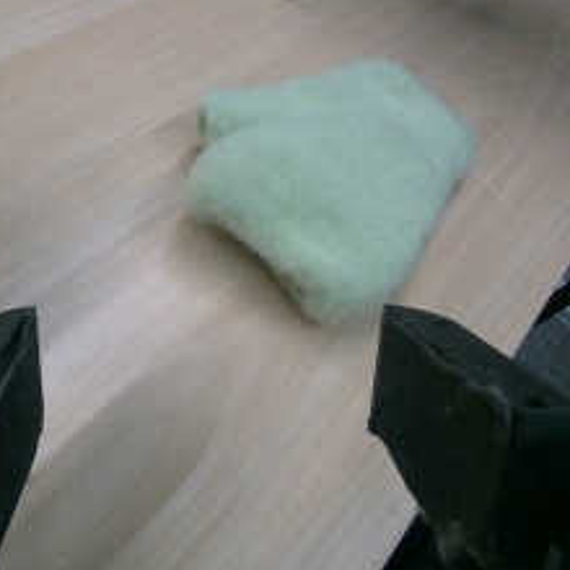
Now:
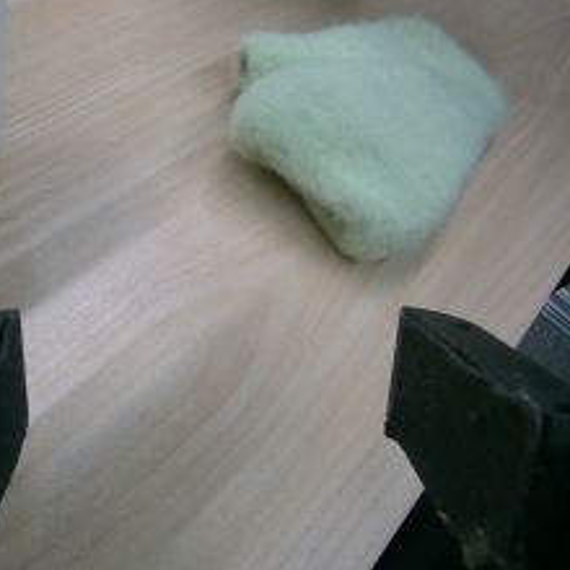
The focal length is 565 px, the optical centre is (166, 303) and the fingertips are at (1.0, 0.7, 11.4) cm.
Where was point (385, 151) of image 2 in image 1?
[342, 213]
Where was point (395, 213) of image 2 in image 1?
[352, 278]
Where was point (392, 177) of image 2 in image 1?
[350, 240]
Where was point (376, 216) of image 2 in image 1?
[333, 282]
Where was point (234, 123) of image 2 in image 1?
[189, 191]
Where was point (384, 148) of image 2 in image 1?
[341, 211]
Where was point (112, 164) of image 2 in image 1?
[71, 234]
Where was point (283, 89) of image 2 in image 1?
[237, 155]
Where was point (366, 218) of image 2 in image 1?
[323, 286]
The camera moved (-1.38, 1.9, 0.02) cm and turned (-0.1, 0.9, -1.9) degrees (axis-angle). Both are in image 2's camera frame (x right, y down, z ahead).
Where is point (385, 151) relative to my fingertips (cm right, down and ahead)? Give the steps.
Same point in image 1: (342, 213)
Lens distortion: small
Corrected for the turn = (342, 213) rotated by (0.1, -0.9, 1.9) degrees = (335, 218)
Parallax in y = 218 − 151 = 67 px
Pixels from centre = 218 − 303 = -85 px
Depth = (focal length × move down − pixels from centre × move ahead) ÷ parallax = (565 × 1.9 − (-85) × 0.02) ÷ 67 = (1073.5 − (-1.7)) ÷ 67 = 1075.2 ÷ 67 = 16.0 cm
Right of the camera = (x − centre x) × depth ÷ focal length = (385 − 166) × 16.0 ÷ 565 = 6.2 cm
Down from the camera = (y − centre y) × depth ÷ focal length = (151 − 303) × 16.0 ÷ 565 = -4.3 cm
Offset = (right, down, depth) − fingertips = (6.2, -4.3, 16.0) − (1.0, 0.7, 11.4) = (5.2, -5.0, 4.6) cm
Between the fingers? no
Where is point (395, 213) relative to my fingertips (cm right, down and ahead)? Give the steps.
Same point in image 1: (352, 278)
Lens distortion: small
Corrected for the turn = (352, 278) rotated by (0.1, -0.9, 1.9) degrees = (343, 283)
Parallax in y = 283 − 213 = 70 px
Pixels from centre = 283 − 303 = -20 px
Depth = (focal length × move down − pixels from centre × move ahead) ÷ parallax = (565 × 1.9 − (-20) × 0.02) ÷ 70 = (1073.5 − (-0.4)) ÷ 70 = 1073.9 ÷ 70 = 15.3 cm
Right of the camera = (x − centre x) × depth ÷ focal length = (395 − 166) × 15.3 ÷ 565 = 6.2 cm
Down from the camera = (y − centre y) × depth ÷ focal length = (213 − 303) × 15.3 ÷ 565 = -2.4 cm
Offset = (right, down, depth) − fingertips = (6.2, -2.4, 15.3) − (1.0, 0.7, 11.4) = (5.2, -3.1, 3.9) cm
Between the fingers? no
